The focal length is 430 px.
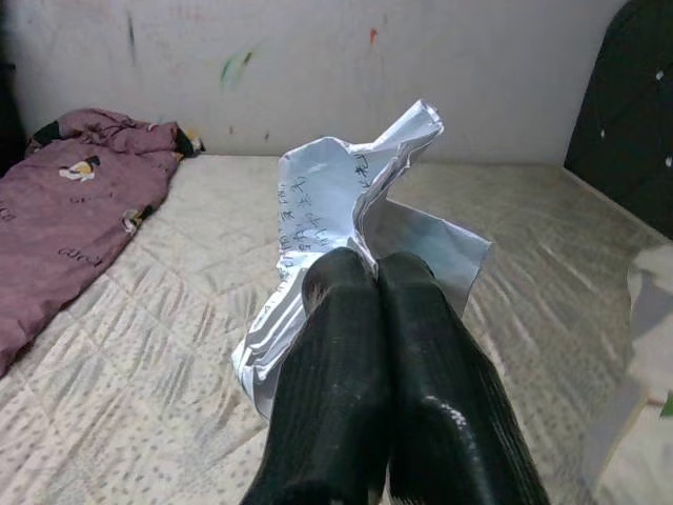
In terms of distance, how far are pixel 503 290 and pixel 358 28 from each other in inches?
34.22

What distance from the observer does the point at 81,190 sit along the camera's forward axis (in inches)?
40.41

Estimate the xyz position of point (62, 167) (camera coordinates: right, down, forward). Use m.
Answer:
(-0.711, -0.210, 1.105)

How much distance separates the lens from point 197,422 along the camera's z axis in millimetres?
539

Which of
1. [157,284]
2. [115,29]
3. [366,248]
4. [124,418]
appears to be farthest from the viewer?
[115,29]

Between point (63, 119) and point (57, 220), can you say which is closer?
point (57, 220)

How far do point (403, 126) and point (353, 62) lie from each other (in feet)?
4.206

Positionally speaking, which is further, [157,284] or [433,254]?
[157,284]

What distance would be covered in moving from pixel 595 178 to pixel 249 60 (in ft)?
3.544

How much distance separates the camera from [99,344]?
0.648m

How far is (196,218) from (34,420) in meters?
0.549

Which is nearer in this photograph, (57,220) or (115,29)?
(57,220)

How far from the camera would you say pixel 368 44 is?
4.109 ft

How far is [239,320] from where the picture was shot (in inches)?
27.74

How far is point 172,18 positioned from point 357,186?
1.344 meters

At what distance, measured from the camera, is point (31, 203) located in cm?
96.4

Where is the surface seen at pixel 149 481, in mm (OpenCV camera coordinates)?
(-208, 259, 475)

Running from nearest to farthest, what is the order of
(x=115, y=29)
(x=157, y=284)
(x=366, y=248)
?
(x=366, y=248) → (x=157, y=284) → (x=115, y=29)

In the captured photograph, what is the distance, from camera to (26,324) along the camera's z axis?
643mm

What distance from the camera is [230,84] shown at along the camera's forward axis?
129.8cm

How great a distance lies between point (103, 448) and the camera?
506 millimetres

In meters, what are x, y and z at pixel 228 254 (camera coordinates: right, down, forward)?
(-0.221, 0.011, 0.876)

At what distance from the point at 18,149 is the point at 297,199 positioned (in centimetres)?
154.9
